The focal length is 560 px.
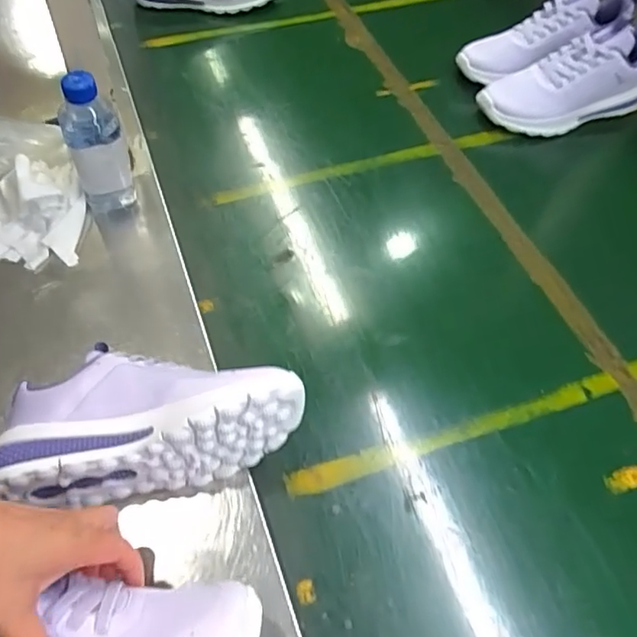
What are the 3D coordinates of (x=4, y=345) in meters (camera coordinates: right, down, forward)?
(-0.305, 0.027, 0.525)

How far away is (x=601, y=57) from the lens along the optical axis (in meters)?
0.726

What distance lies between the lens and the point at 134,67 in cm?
80.0

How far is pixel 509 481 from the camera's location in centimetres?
54.3

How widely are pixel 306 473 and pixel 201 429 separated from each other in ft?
0.468

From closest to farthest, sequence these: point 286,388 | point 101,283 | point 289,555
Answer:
point 286,388 < point 289,555 < point 101,283

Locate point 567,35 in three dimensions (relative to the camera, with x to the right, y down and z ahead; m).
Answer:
(0.334, -0.383, 0.767)

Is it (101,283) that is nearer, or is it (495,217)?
(101,283)

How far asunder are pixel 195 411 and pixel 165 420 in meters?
0.024

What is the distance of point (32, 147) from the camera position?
580mm

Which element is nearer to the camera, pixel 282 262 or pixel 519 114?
pixel 282 262

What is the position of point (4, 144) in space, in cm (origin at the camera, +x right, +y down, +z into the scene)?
(-34.5, -19.0, 57.1)

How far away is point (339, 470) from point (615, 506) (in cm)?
25.0

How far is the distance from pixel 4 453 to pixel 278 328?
0.286m

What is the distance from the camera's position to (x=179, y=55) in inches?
31.94

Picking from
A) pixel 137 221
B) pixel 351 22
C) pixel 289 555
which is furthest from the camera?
pixel 351 22

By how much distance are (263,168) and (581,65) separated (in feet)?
1.404

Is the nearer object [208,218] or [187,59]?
[208,218]

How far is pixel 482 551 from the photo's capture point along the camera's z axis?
514 millimetres

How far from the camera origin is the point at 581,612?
49.9 cm

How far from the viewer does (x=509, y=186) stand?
2.749 feet

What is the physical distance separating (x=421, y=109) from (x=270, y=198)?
0.890 ft

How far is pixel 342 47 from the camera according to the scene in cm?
84.7
